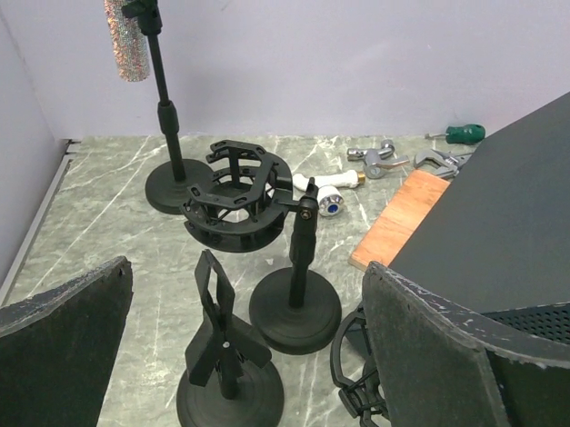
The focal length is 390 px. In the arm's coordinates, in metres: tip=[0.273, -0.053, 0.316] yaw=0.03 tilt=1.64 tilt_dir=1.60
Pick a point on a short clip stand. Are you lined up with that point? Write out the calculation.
Short clip stand: pixel (228, 403)
Spot straight below the gripper: below the image
Error right in the image ≈ -0.021 m
Error up in the image ≈ 0.041 m
Image right, in the arm's axes = (cos(yaw), sin(yaw)) = (cos(0.03), sin(0.03)) = (1.000, 0.030)
Image up, in the arm's axes = (-sin(yaw), cos(yaw)) = (-0.030, 1.000)
Move = error right · image right + error up · image up = -0.021 · (1.000, 0.030) + 0.041 · (-0.030, 1.000) = (-0.022, 0.040) m
Goal = tip + move = (0.273, -0.053) + (-0.022, 0.040) = (0.251, -0.013) m
Length of the move = √((-0.022)² + 0.040²) = 0.046 m
Lined up (within 0.02 m)? 0.046 ≥ 0.02, so no
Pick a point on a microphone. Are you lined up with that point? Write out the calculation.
Microphone: pixel (129, 41)
Spot straight below the gripper: below the image
Error right in the image ≈ -0.145 m
Error up in the image ≈ 0.357 m
Image right, in the arm's axes = (cos(yaw), sin(yaw)) = (cos(0.03), sin(0.03)) = (1.000, 0.030)
Image up, in the arm's axes = (-sin(yaw), cos(yaw)) = (-0.030, 1.000)
Move = error right · image right + error up · image up = -0.145 · (1.000, 0.030) + 0.357 · (-0.030, 1.000) = (-0.156, 0.353) m
Goal = tip + move = (0.273, -0.053) + (-0.156, 0.353) = (0.117, 0.300) m
Length of the move = √((-0.156)² + 0.353²) = 0.386 m
Lined up (within 0.02 m)? 0.386 ≥ 0.02, so no
